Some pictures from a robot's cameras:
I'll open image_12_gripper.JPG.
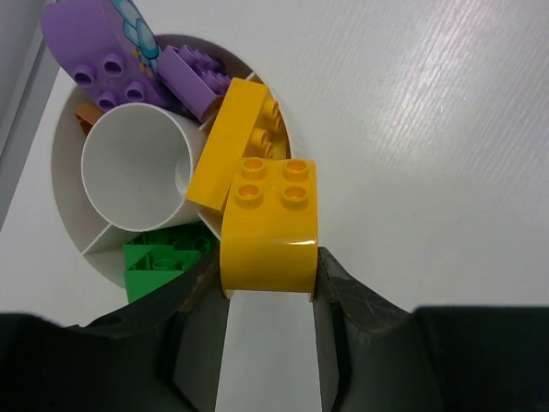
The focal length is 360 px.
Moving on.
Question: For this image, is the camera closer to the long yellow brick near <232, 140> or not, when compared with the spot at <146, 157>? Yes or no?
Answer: yes

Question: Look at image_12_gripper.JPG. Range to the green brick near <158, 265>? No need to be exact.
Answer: 210 mm

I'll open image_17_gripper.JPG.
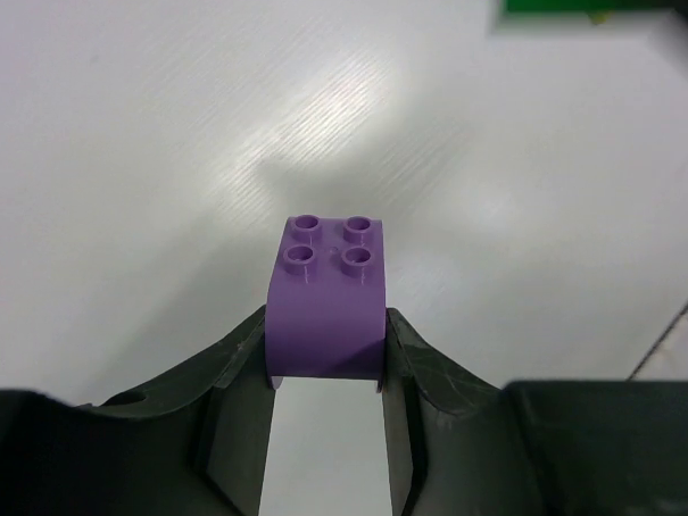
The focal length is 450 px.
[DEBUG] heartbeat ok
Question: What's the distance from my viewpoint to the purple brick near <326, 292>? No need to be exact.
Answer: 128 mm

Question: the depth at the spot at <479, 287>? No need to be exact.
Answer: 380 mm

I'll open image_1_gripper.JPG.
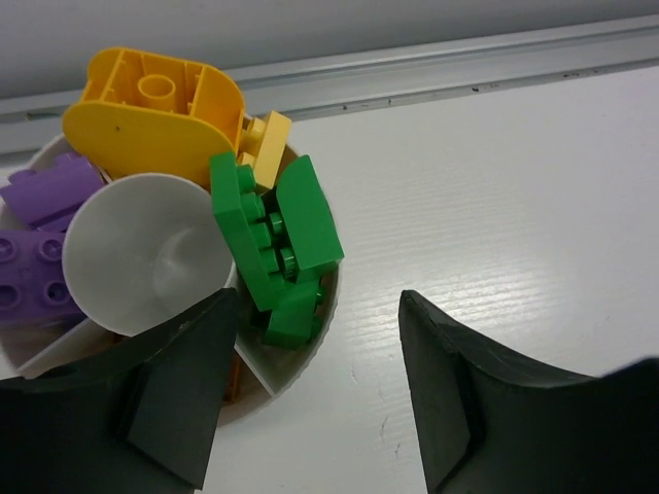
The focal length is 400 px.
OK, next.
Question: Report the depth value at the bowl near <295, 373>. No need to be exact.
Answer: 171 mm

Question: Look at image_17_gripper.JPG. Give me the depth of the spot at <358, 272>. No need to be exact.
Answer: 129 mm

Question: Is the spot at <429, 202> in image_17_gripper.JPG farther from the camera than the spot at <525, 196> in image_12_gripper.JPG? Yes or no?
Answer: yes

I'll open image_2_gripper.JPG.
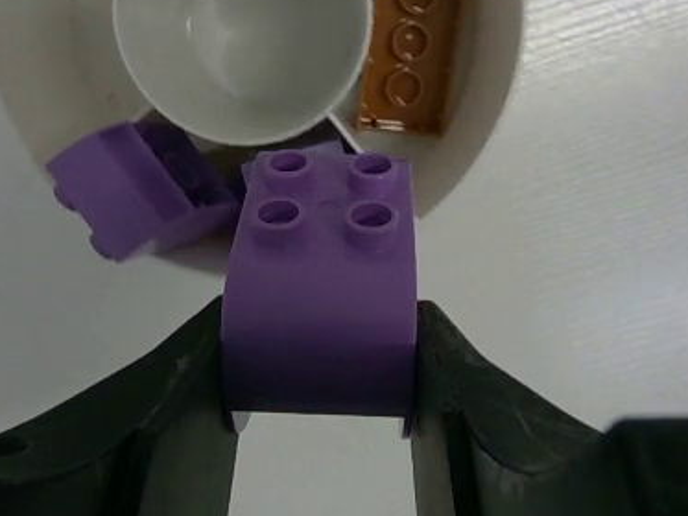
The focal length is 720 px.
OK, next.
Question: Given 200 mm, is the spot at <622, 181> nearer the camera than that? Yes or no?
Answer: no

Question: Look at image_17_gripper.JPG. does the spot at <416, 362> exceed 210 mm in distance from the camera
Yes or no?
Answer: no

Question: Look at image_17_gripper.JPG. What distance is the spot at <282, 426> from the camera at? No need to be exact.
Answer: 335 mm

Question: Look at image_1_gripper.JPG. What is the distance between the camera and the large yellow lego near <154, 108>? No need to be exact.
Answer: 145 mm

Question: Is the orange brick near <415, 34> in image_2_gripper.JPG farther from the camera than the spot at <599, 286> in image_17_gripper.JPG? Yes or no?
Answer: no

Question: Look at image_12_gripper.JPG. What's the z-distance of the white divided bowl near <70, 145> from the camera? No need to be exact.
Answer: 220 mm

